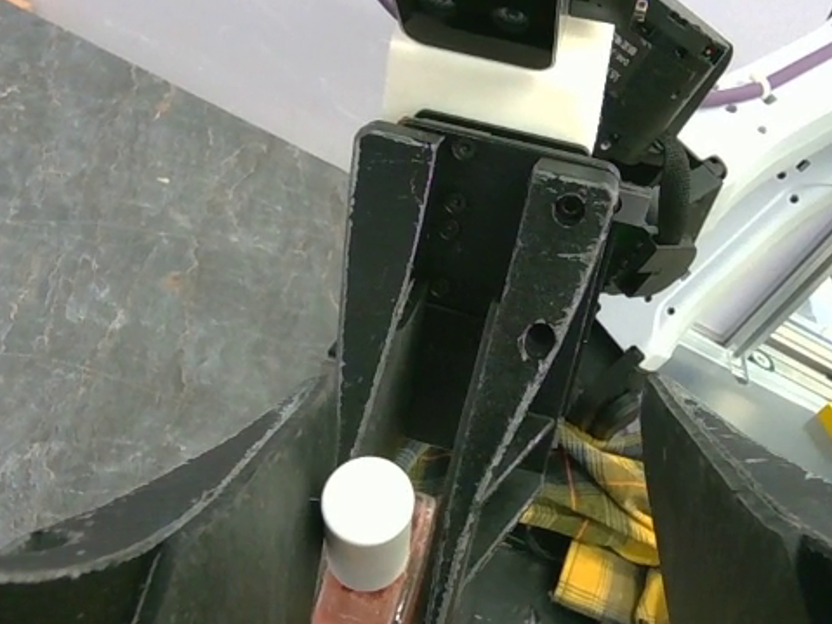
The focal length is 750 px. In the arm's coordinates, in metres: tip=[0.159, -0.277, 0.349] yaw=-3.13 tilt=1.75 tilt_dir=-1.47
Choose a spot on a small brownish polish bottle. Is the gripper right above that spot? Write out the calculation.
Small brownish polish bottle: at (374, 510)
Spot straight below the gripper: (425, 493)
Error right in the image ≈ -0.018 m
Error up in the image ≈ -0.029 m
Image right, in the arm's axes = (cos(yaw), sin(yaw)) = (cos(-3.13), sin(-3.13)) = (-1.000, -0.012)
Image up, in the arm's axes = (-sin(yaw), cos(yaw)) = (0.012, -1.000)
Move = error right × image right + error up × image up = -0.018 × (-1.000, -0.012) + (-0.029) × (0.012, -1.000) = (0.018, 0.029) m
Target = tip + move = (0.159, -0.277) + (0.018, 0.029) = (0.177, -0.248) m
Length of the move = √(0.018² + 0.029²) = 0.034 m
Lined up (within 0.02 m)? 0.034 ≥ 0.02, so no
